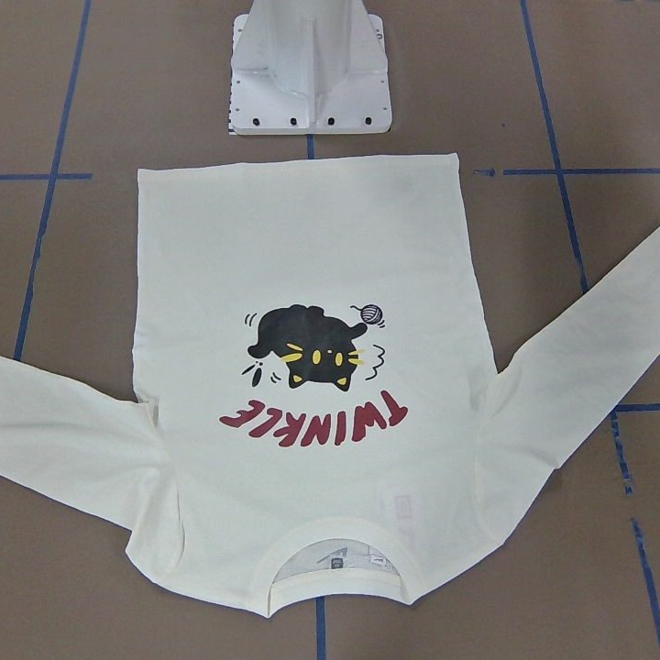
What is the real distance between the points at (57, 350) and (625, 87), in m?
1.025
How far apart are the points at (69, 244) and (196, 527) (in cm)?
45.8
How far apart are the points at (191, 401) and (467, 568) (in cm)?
40.8
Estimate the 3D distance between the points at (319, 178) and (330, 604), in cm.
61.3
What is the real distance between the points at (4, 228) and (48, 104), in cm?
24.2
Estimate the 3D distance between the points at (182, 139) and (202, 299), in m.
0.298
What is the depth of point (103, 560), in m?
0.751
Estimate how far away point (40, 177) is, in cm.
97.0
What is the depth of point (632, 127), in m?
1.071
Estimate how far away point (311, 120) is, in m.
1.010
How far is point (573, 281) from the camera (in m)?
0.939
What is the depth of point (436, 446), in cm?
81.8
